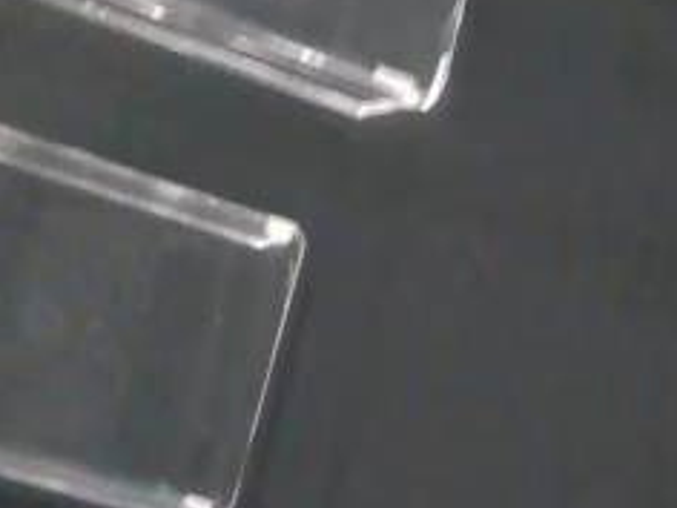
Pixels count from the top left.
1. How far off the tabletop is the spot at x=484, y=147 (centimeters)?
0.0 centimeters
